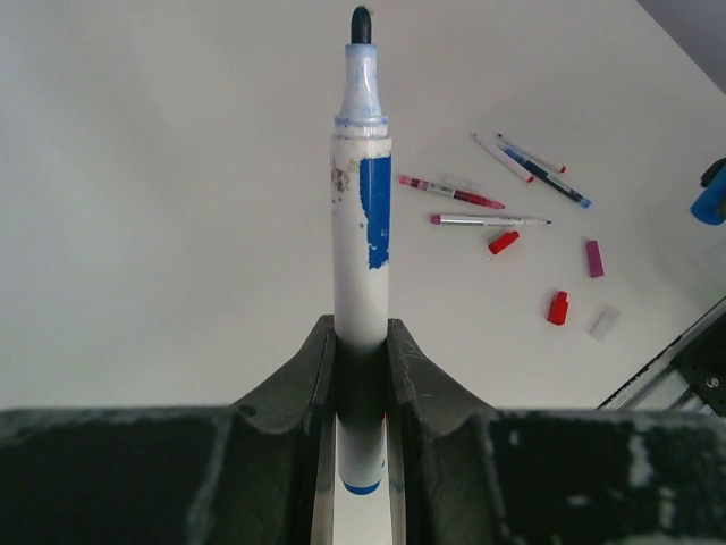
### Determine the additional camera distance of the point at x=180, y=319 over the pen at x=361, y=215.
About 288mm.

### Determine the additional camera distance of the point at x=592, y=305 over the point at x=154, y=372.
About 84mm.

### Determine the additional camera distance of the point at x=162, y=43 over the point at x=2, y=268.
About 98mm.

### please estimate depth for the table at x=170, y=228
About 416mm.

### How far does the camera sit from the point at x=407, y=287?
About 434mm.

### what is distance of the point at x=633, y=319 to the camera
About 461mm.

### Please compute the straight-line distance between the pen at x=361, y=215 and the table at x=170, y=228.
About 364mm.

